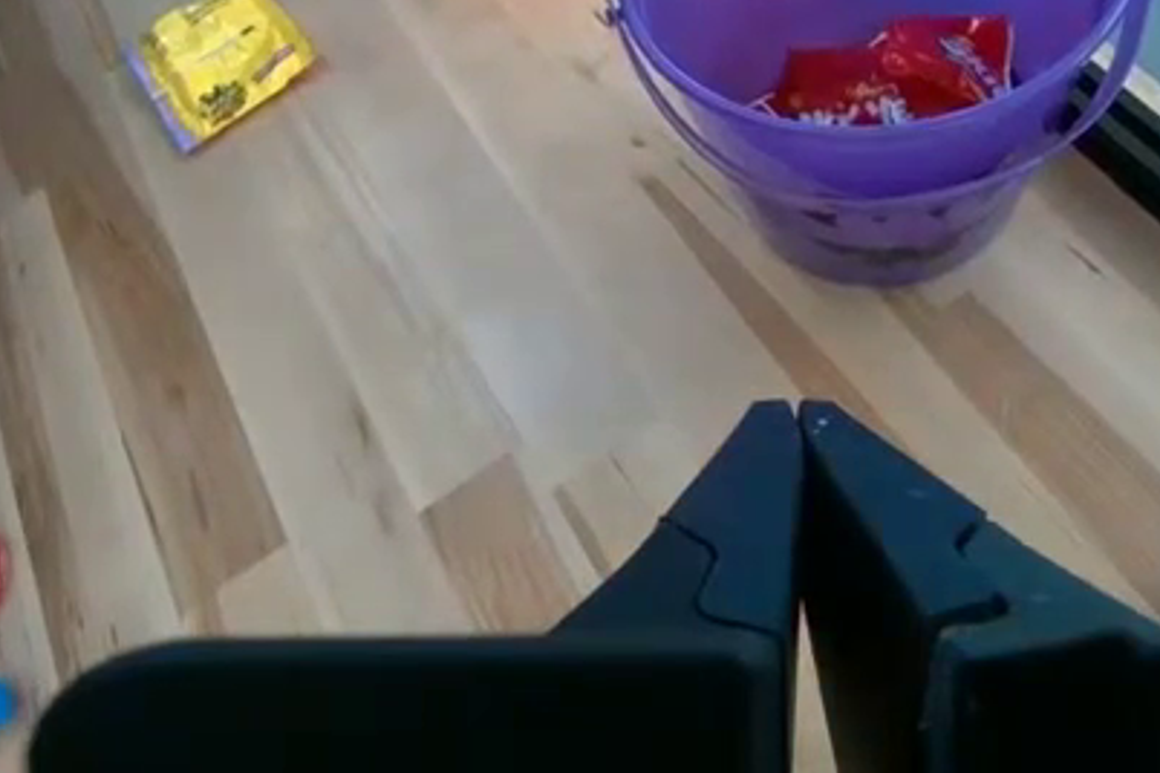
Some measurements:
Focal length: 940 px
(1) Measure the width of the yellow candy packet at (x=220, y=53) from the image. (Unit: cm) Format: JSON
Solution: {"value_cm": 7}
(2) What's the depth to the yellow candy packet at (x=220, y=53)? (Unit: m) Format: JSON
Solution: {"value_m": 0.44}
